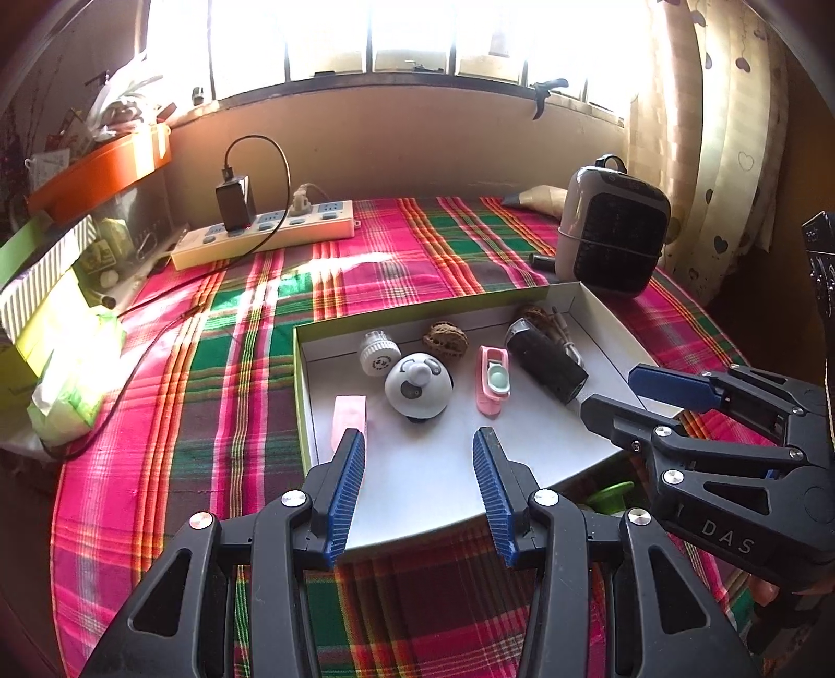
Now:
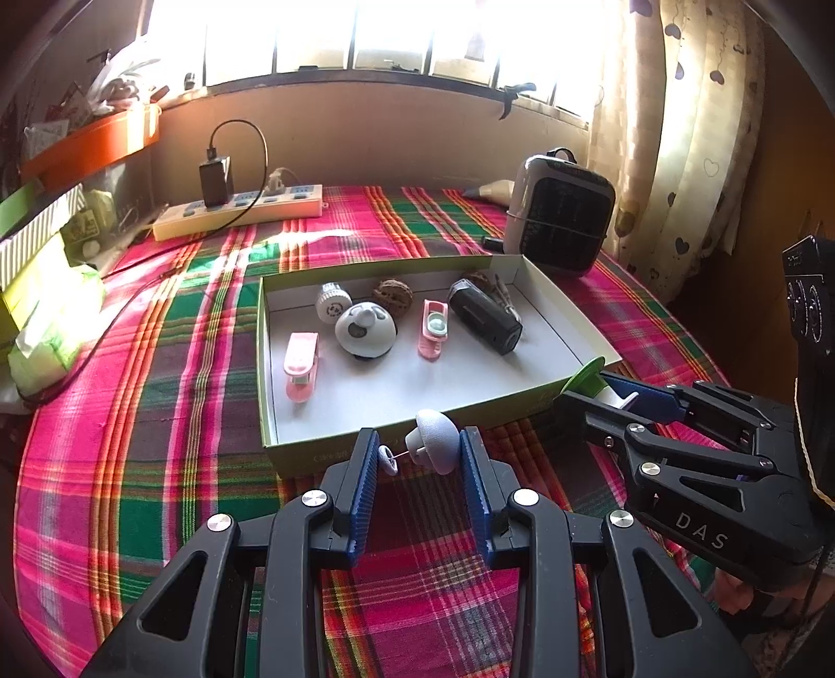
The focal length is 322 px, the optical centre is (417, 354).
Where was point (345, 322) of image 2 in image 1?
[397, 380]
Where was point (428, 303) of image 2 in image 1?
[486, 350]
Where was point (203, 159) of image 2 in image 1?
[219, 180]
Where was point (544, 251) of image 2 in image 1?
[599, 273]
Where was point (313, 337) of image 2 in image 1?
[362, 400]
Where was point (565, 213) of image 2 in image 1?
[622, 231]
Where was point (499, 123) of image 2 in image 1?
[533, 124]
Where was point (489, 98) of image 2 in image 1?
[520, 96]
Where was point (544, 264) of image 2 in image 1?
[599, 287]
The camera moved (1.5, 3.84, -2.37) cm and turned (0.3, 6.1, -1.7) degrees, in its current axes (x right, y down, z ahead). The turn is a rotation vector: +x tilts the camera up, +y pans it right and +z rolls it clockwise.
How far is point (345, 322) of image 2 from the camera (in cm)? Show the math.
Same point in image 1: (397, 380)
Lens distortion: small
With the camera's turn undone = (397, 380) rotated by (-0.3, -6.1, 1.7) degrees = (361, 381)
Shift in y = 381 - 322 = 59 px
Pixels from centre = 381 - 354 = 27 px
Depth = (focal length * move down - pixels from centre * move ahead) / shift = (322 * 3.84 - 27 * (-2.37)) / 59 = (1236.48 - (-63.99)) / 59 = 1300.47 / 59 = 22.0 cm
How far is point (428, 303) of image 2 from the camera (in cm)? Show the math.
Same point in image 1: (486, 350)
Lens distortion: small
With the camera's turn undone = (486, 350) rotated by (-0.3, -6.1, 1.7) degrees = (451, 353)
Shift in y = 353 - 303 = 50 px
Pixels from centre = 353 - 354 = -1 px
Depth = (focal length * move down - pixels from centre * move ahead) / shift = (322 * 3.84 - (-1) * (-2.37)) / 50 = (1236.48 - 2.37) / 50 = 1234.11 / 50 = 24.7 cm
